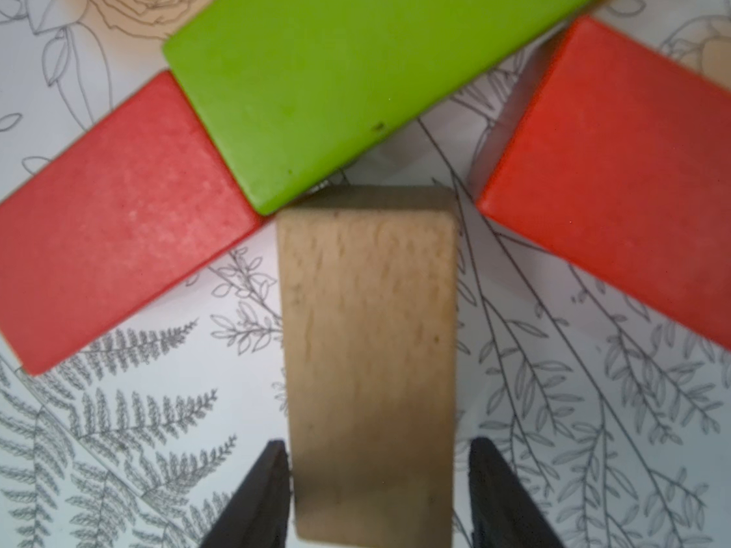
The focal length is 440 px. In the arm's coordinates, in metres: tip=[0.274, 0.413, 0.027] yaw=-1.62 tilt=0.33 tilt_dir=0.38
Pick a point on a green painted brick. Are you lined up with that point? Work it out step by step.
Green painted brick: at (385, 3)
Spot straight below the gripper: (375, 462)
Offset right in the image ~ 0.004 m
Offset up in the image ~ 0.083 m
Image right, in the arm's axes = (cos(yaw), sin(yaw)) = (cos(-1.62), sin(-1.62)) = (-0.049, -0.999)
Image up, in the arm's axes = (-sin(yaw), cos(yaw)) = (0.999, -0.049)
Move = offset right * image right + offset up * image up = 0.004 * (-0.049, -0.999) + 0.083 * (0.999, -0.049) = (0.083, -0.008) m
New position = tip + move = (0.274, 0.413) + (0.083, -0.008) = (0.357, 0.405) m
Distance to move = sqrt(0.083**2 + (-0.008)**2) = 0.083 m
Lined up (within 0.02 m)? 0.083 >= 0.02, so no
